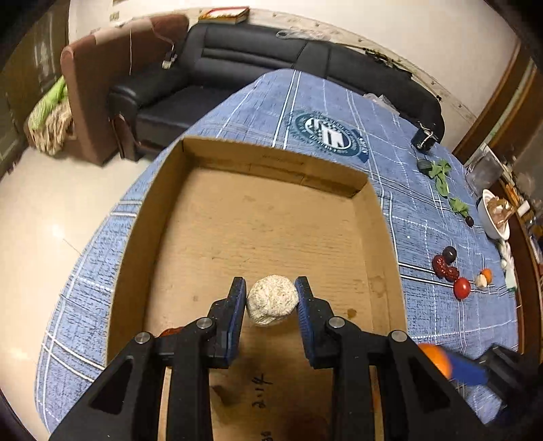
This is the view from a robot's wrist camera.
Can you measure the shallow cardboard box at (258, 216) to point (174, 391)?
~161 millimetres
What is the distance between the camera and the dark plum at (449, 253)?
~225 millimetres
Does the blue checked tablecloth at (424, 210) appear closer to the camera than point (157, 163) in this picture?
no
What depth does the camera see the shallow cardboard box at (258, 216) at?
~191 millimetres
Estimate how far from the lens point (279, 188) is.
~216 millimetres
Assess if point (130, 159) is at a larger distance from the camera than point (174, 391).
yes
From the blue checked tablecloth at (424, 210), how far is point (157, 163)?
~395 millimetres
